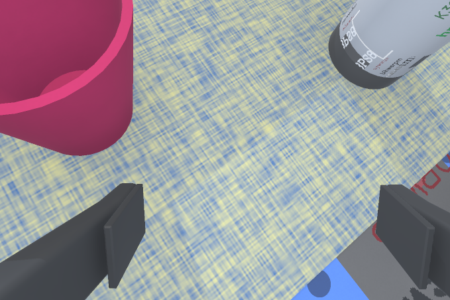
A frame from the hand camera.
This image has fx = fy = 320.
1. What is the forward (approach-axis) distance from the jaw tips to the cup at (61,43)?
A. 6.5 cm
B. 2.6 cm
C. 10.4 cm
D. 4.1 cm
B. 2.6 cm
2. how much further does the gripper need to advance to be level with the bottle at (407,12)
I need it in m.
0.023 m
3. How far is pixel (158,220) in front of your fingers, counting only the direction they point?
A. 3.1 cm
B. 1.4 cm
B. 1.4 cm
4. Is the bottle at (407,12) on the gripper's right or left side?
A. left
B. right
B. right
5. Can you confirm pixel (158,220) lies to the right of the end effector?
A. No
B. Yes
A. No
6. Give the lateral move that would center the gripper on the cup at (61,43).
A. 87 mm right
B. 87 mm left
B. 87 mm left
